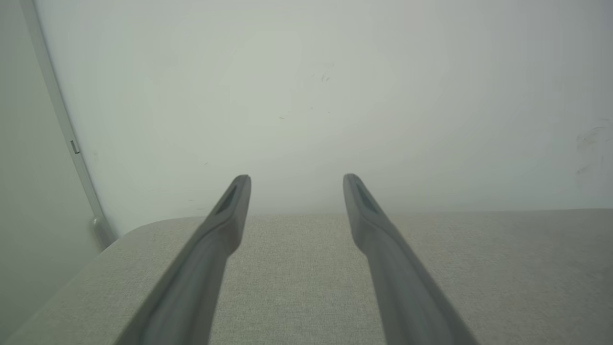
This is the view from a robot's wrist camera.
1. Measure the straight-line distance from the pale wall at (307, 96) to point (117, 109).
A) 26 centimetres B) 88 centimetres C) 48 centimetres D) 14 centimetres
C
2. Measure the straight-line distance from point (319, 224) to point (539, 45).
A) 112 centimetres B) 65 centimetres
B
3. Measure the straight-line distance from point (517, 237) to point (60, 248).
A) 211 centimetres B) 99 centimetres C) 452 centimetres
B
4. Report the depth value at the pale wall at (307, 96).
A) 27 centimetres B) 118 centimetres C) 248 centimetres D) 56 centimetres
D
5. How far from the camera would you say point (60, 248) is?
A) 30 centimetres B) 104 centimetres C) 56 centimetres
C
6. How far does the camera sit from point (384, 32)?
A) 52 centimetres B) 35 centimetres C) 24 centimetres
A
